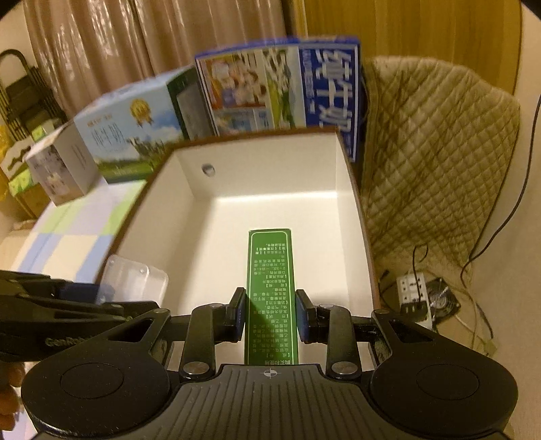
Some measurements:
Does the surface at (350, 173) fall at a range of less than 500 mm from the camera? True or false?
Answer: True.
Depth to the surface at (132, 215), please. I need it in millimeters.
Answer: 263 mm, roughly.
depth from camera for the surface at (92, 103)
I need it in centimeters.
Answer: Close to 42.4 cm.
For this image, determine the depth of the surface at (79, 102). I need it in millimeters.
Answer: Looks like 1226 mm.
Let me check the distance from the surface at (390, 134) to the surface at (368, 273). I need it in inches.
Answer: 14.5 in or so.
